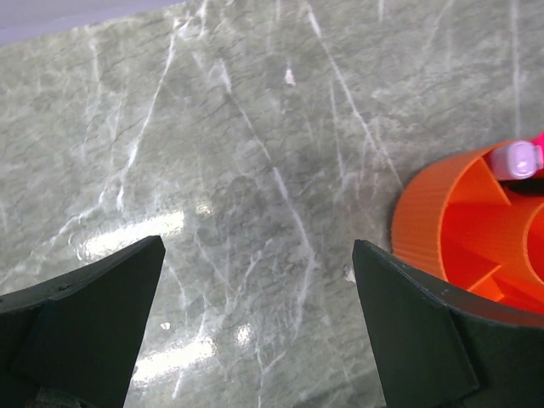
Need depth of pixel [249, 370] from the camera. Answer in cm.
about 30.8 centimetres
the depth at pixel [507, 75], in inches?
about 13.5 inches
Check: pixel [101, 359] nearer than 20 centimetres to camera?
yes
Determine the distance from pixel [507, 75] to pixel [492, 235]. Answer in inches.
about 8.2 inches
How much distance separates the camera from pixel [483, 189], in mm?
about 251 millimetres
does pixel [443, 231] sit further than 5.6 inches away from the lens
yes
